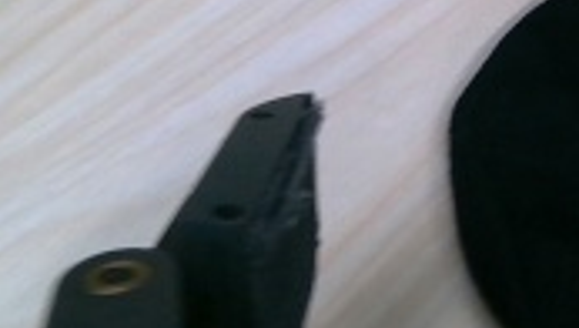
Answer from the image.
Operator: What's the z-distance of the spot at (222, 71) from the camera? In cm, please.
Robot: roughly 16.3 cm
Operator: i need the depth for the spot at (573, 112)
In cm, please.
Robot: roughly 15.4 cm
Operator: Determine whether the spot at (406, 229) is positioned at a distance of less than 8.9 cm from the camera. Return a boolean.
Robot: false
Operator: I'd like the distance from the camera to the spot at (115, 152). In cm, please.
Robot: roughly 15.9 cm
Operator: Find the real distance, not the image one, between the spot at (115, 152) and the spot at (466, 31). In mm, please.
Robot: roughly 81 mm
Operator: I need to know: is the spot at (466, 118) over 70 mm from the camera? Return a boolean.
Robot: true
